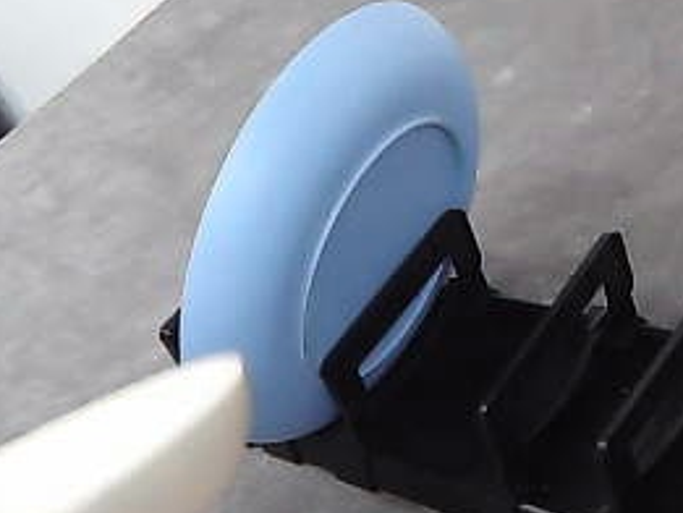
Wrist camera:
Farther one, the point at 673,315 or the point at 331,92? The point at 673,315.
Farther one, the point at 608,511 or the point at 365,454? The point at 365,454.
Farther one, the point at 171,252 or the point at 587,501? The point at 171,252.
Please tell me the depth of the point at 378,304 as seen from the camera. 19.9 inches.
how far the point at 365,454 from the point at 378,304 2.6 inches.
